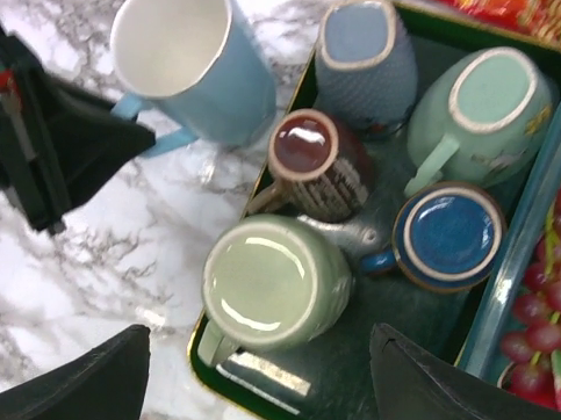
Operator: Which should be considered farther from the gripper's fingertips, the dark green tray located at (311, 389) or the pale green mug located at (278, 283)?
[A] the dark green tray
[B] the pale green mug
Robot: A
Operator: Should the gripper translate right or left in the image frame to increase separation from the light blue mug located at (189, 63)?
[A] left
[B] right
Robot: B
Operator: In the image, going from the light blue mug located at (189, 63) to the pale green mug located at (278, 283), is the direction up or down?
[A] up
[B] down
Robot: B
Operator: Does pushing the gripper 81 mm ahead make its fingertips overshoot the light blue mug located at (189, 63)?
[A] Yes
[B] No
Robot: B
